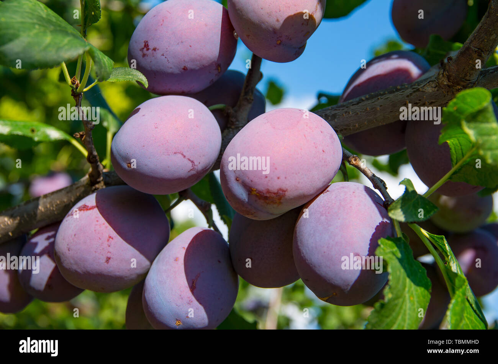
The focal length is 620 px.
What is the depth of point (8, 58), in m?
0.230
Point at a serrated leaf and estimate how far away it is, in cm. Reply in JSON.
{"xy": [458, 290], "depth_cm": 23.9}
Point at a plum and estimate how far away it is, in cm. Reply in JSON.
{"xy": [342, 244], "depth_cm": 25.2}
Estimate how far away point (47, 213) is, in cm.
32.4
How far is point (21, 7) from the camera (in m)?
0.240
